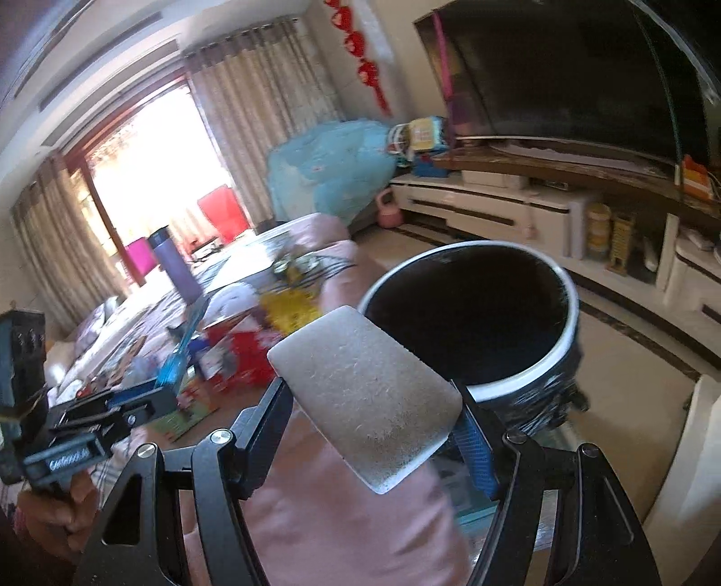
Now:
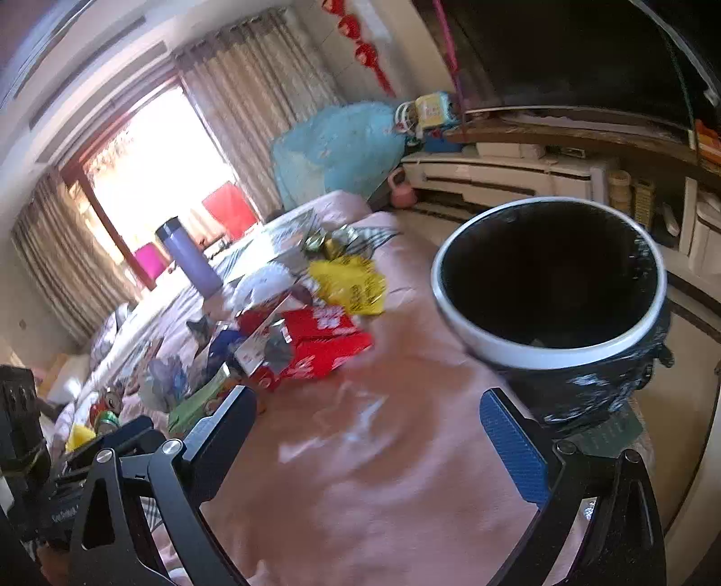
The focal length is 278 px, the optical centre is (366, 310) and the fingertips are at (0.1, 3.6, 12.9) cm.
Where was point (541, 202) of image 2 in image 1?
[480, 245]
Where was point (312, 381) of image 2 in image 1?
[254, 388]
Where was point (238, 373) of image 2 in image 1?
[199, 377]
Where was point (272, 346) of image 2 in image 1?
[226, 357]
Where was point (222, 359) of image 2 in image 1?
[190, 363]
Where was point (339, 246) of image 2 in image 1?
[298, 273]
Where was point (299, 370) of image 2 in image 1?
[243, 378]
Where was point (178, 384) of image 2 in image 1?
[154, 379]
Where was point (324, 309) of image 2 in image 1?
[266, 333]
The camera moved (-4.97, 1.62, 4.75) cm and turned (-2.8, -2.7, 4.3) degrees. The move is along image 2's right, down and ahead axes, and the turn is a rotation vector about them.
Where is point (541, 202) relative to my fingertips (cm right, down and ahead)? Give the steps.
Same point in image 1: (480, 245)
Lens distortion: too large to triangulate
Estimated depth ~ 23.3 cm
Right of the camera ~ 18.4 cm
Down from the camera ~ -11.3 cm
From the fingertips = (right, down, depth) - fingertips = (18.4, -11.3, 23.3) - (0.1, 3.6, 12.9) = (18.3, -14.9, 10.4) cm
Would closing now pinch that exact spot? no
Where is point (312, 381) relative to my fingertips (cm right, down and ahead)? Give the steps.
Same point in image 1: (254, 388)
Lens distortion: too large to triangulate
Estimated depth ~ 22.7 cm
Right of the camera ~ -4.6 cm
Down from the camera ~ 6.0 cm
From the fingertips = (right, down, depth) - fingertips = (-4.6, 6.0, 22.7) - (0.1, 3.6, 12.9) = (-4.7, 2.4, 9.8) cm
Would closing now pinch that exact spot? no
